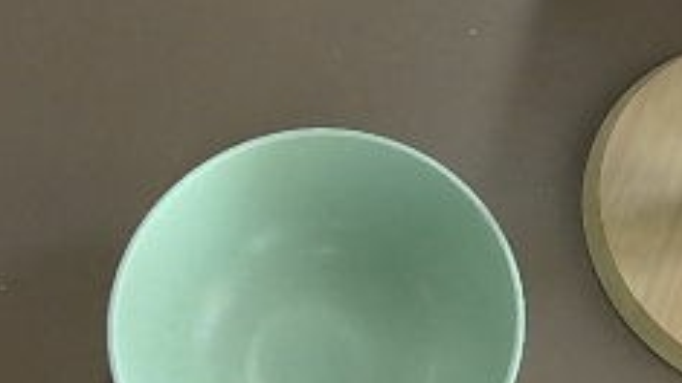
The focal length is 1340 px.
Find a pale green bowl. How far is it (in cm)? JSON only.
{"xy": [317, 309], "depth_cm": 48.2}
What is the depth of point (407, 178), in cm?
46.8
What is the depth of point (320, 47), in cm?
54.7
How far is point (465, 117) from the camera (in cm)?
53.9
